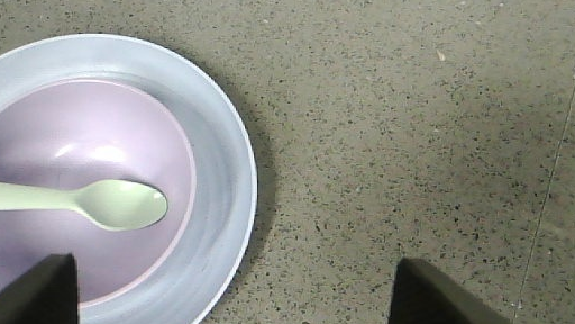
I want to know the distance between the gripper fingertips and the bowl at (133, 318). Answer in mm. 214 millimetres
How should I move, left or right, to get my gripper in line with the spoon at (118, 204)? left
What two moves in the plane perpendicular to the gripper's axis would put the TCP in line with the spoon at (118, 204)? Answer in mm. 72 millimetres to the left, 76 millimetres down
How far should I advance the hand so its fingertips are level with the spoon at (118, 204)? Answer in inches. 7.8 inches
